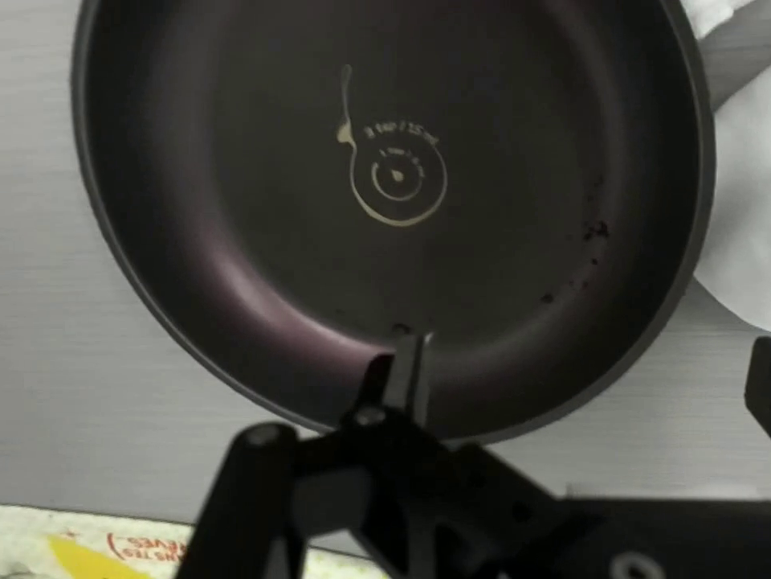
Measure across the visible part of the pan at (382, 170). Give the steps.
True size ≈ 31.7 cm
Edge pixels: (98, 220), (707, 220)
Apparent size = 707 − 98 = 609 px
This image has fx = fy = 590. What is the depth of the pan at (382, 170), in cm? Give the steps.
Distance = focal length × true size ÷ apparent size = 590 × 31.7 ÷ 609 = 30.7 cm
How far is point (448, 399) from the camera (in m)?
0.367
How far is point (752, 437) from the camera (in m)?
0.387
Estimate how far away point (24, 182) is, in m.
0.384
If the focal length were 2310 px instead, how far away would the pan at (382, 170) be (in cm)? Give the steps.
Distance = focal length × true size ÷ apparent size = 2310 × 31.7 ÷ 609 = 120.2 cm
